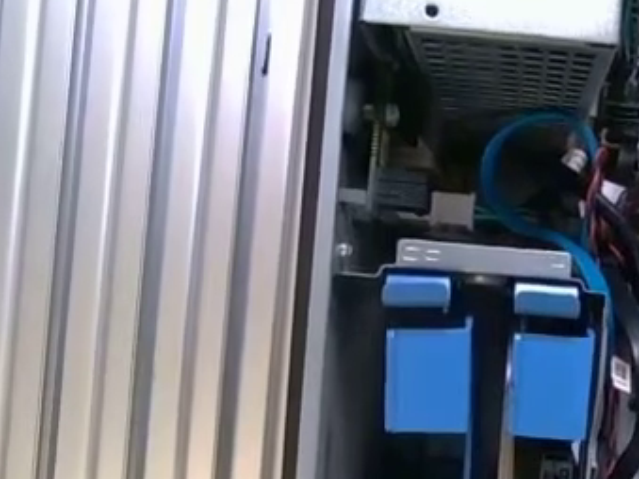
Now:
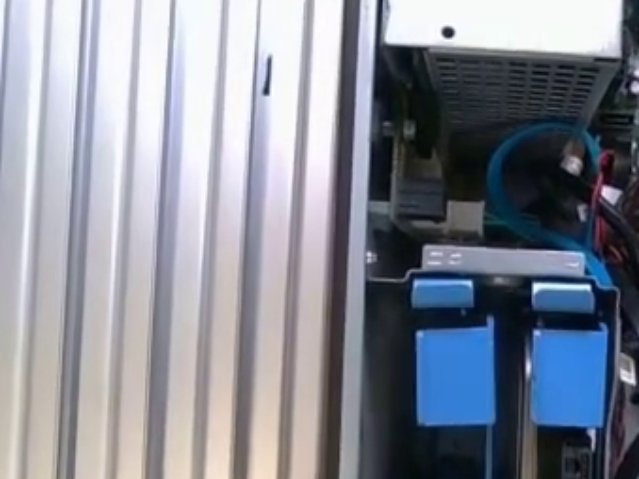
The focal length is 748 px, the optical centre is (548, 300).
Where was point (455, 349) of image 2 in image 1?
[429, 351]
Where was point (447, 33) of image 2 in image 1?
[431, 11]
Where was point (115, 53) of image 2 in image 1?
[111, 27]
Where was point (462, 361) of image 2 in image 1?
[437, 364]
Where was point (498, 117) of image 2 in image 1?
[493, 105]
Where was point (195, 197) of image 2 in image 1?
[186, 178]
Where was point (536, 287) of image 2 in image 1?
[518, 288]
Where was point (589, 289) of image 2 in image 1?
[574, 293]
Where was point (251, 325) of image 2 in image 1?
[239, 312]
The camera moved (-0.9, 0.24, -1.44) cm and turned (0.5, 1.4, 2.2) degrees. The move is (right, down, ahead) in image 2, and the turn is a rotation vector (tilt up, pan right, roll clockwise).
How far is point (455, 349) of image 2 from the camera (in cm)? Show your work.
In image 1: (429, 351)
Lens distortion: small
Corrected for the turn = (429, 351) rotated by (-0.5, -1.4, -2.2) degrees = (412, 363)
Shift in x = 412 − 455 = -43 px
Pixels from centre = 412 − 548 = -136 px
Depth = (focal length × move right − pixels from centre × move ahead) ÷ shift = (748 × (-0.9) − (-136) × (-1.44)) ÷ (-43) = (-673.2 − 195.84) ÷ (-43) = -869.04 ÷ (-43) = 20.2 cm
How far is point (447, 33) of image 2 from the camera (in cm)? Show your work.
In image 1: (431, 11)
Lens distortion: small
Corrected for the turn = (431, 11) rotated by (-0.5, -1.4, -2.2) degrees = (402, 22)
Shift in x = 402 − 447 = -45 px
Pixels from centre = 402 − 548 = -146 px
Depth = (focal length × move right − pixels from centre × move ahead) ÷ shift = (748 × (-0.9) − (-146) × (-1.44)) ÷ (-45) = (-673.2 − 210.24) ÷ (-45) = -883.44 ÷ (-45) = 19.6 cm
